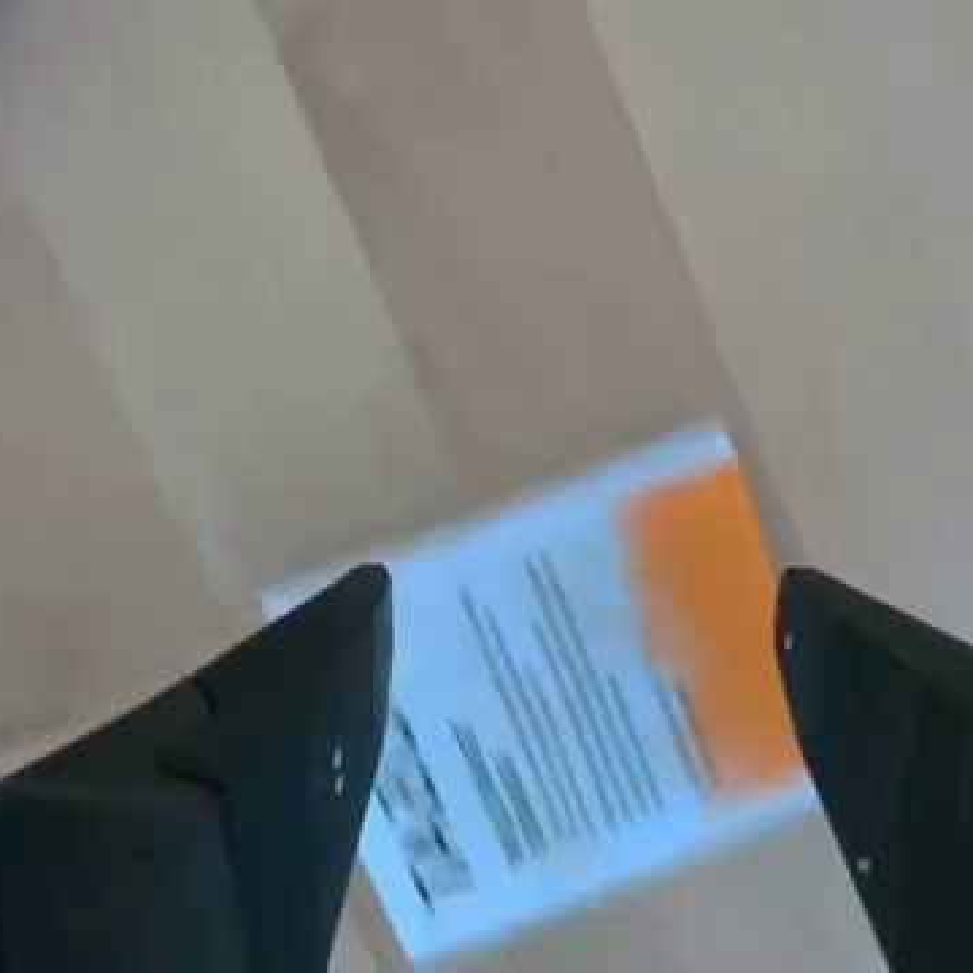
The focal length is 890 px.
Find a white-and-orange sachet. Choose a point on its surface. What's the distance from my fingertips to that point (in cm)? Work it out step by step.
Where the fingertips would meet: pixel (585, 637), depth: about 10.9 cm
White-and-orange sachet: pixel (566, 674), depth: about 14.7 cm
Forward = object depth - fingertip depth = 14.7 - 10.9 = 3.8 cm
Right of the fingertips: about 0.1 cm
Down from the fingertips: about 1.3 cm
Straight-line distance = sqrt(forward^2 + right^2 + down^2) = sqrt(3.8^2 + 0.1^2 + 1.3^2) = 4.0 cm
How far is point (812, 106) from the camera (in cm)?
14.2
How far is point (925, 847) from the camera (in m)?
0.074
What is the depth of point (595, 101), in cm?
14.0
